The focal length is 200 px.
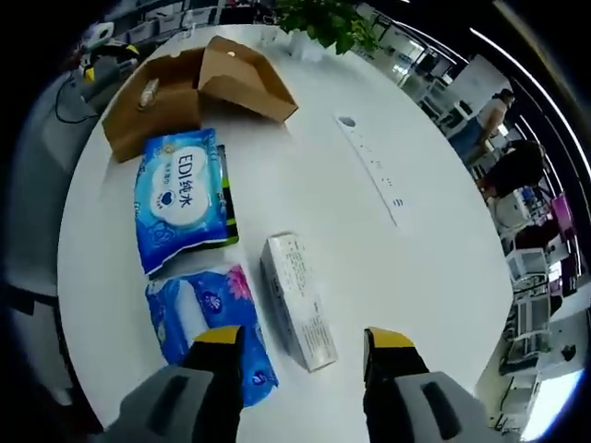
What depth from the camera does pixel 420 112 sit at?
0.626 m

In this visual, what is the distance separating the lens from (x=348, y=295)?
0.228m

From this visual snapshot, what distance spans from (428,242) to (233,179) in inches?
13.54

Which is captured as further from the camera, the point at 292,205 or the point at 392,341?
the point at 292,205

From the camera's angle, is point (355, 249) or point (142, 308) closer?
point (142, 308)

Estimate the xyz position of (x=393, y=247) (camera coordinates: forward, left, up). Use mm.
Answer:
(277, -138, -16)

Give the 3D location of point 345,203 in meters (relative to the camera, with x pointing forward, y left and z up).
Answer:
(0.278, -0.061, 0.049)

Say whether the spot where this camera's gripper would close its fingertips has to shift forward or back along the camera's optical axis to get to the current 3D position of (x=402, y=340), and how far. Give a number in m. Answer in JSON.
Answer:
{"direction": "back", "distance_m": 0.045}

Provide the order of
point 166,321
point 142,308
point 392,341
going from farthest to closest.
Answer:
point 142,308 > point 166,321 > point 392,341

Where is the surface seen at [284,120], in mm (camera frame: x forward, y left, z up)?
(285, 32, 196)

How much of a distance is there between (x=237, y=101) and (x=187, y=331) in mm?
279

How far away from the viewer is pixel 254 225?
0.744ft

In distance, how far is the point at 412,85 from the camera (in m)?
2.812

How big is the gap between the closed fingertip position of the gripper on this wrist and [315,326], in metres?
0.024

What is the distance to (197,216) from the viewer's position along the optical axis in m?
0.177

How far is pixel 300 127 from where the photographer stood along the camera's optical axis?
31.6cm

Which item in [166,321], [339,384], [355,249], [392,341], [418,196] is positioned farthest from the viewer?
[418,196]

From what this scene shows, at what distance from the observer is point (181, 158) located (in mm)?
192

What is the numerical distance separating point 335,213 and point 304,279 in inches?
5.34

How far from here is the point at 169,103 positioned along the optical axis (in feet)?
0.540

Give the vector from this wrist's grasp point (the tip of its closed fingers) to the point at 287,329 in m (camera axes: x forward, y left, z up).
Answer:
(0.034, 0.026, -0.028)

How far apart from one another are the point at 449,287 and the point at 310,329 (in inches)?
12.18

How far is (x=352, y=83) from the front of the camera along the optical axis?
497mm

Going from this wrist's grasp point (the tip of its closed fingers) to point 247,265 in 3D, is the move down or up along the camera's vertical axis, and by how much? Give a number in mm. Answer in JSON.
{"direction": "up", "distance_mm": 24}

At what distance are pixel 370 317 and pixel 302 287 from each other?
12.9 centimetres

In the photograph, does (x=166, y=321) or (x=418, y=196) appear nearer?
(x=166, y=321)

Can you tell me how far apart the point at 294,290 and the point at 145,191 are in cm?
20.5
